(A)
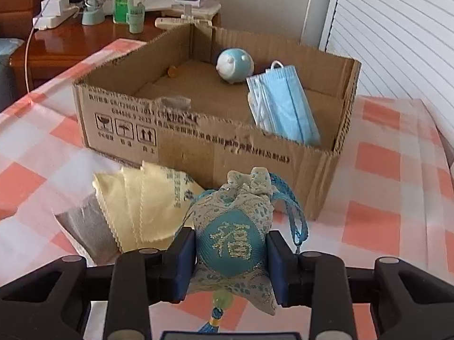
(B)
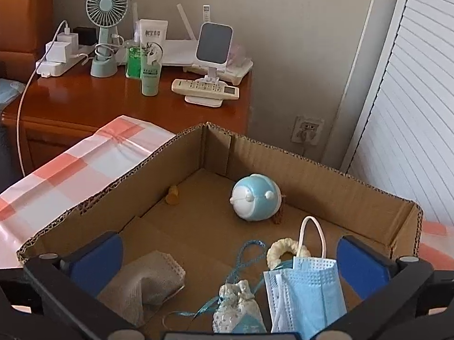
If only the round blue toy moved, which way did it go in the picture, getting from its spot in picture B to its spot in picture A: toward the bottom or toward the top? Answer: toward the top
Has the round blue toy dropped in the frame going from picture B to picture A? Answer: no
